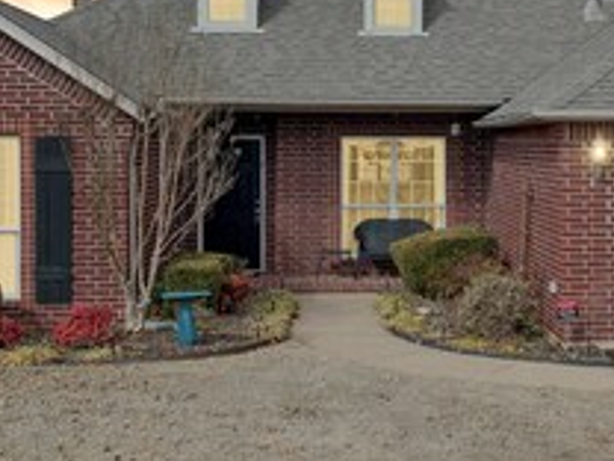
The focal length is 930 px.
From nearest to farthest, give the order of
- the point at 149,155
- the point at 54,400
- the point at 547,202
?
1. the point at 54,400
2. the point at 547,202
3. the point at 149,155

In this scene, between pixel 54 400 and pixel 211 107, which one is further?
pixel 211 107

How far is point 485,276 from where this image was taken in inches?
438

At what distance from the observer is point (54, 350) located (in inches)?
429

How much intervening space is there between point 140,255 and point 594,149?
5.60m

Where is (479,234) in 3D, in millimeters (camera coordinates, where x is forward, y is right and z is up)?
(13065, 2475, -64)

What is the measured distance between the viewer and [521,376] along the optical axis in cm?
918

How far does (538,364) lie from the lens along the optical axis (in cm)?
962

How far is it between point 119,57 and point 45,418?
713 cm

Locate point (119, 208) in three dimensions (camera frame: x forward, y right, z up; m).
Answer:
(11.79, -2.18, 0.30)

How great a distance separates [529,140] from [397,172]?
3.79 m

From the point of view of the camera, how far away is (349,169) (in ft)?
50.4

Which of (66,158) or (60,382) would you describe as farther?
(66,158)

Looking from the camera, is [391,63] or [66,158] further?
[391,63]

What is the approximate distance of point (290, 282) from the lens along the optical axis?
49.8 ft

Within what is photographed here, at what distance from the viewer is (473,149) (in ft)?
49.4

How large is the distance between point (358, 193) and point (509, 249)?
3.29 meters

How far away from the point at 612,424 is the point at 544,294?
3742 mm

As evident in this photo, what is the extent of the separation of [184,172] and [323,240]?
3.25 m

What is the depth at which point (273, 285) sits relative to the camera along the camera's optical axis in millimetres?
15181

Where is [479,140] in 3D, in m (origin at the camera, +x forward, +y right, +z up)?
(15.02, 2.86, 1.48)

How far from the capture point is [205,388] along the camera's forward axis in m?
9.10

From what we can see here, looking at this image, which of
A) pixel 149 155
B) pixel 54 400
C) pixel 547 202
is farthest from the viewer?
pixel 149 155
